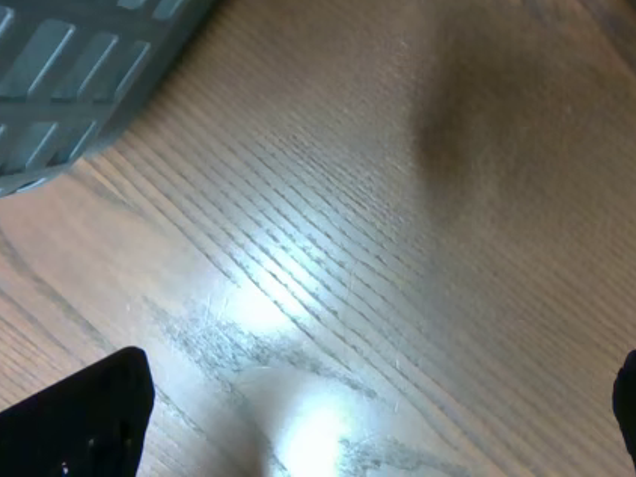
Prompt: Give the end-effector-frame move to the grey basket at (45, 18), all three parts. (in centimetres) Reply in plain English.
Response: That's 8.5 cm to the left, 6.1 cm up and 6.1 cm forward.

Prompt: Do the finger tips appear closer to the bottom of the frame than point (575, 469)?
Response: No.

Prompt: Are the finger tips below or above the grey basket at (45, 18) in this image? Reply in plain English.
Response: The finger tips appear below the grey basket at (45, 18) in the image.

